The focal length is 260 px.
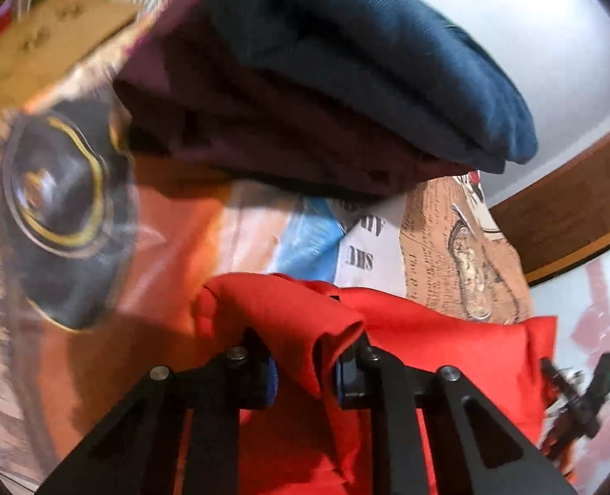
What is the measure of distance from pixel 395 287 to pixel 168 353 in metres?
0.166

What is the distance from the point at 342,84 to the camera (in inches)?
3.46

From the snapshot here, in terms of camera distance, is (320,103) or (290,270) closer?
(320,103)

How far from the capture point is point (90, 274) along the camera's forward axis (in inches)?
4.19

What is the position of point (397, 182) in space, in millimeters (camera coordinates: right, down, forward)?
(70, -49, 181)

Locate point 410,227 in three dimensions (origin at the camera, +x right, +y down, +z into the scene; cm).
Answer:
(10.1, -1.9, 23.2)

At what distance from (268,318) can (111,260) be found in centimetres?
10.5

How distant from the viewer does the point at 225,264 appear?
6.09 inches

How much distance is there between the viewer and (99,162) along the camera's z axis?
0.120 meters

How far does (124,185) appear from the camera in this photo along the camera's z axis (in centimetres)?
13.2

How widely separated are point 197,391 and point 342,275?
12.8cm

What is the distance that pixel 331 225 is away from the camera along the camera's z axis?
0.624ft

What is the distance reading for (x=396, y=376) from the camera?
6.6 centimetres

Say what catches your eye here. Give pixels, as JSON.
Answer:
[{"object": "red garment", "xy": [451, 338]}]

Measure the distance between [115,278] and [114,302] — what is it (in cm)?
1.4

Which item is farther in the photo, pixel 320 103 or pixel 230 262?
pixel 230 262

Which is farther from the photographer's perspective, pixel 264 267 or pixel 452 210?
pixel 452 210

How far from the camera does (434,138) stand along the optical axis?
114mm
